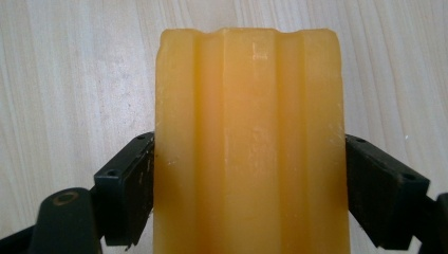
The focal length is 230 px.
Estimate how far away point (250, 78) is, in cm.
8.0
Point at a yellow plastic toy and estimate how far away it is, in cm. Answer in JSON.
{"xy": [252, 143], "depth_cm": 7.8}
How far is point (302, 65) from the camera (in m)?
0.081
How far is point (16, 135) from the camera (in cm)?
16.9
